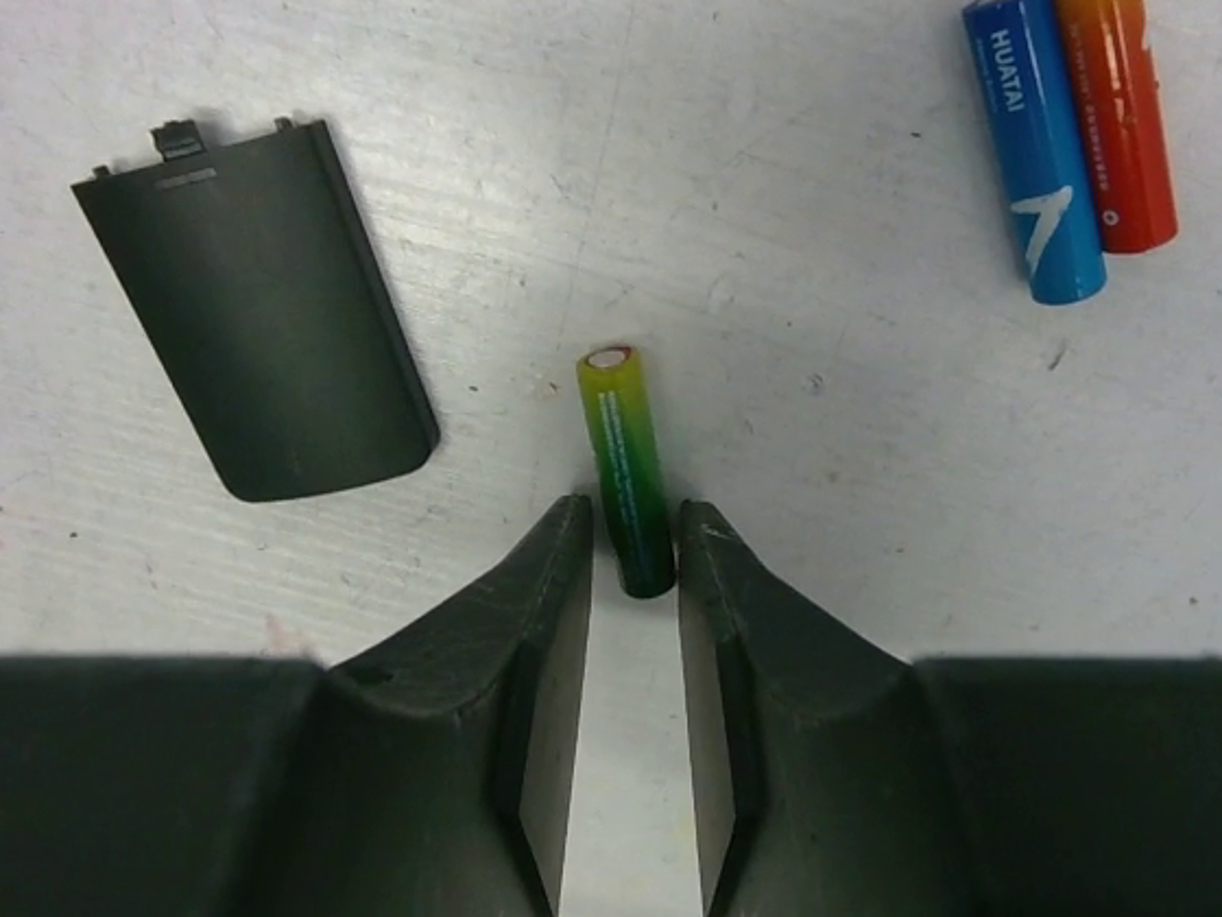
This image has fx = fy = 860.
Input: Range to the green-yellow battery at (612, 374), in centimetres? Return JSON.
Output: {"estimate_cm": 13.0}
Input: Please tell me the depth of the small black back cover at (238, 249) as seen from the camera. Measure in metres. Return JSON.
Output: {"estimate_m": 0.126}
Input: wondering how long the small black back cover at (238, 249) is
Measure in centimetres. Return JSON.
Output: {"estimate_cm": 6.0}
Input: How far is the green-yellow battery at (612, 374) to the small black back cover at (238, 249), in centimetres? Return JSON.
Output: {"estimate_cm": 5.8}
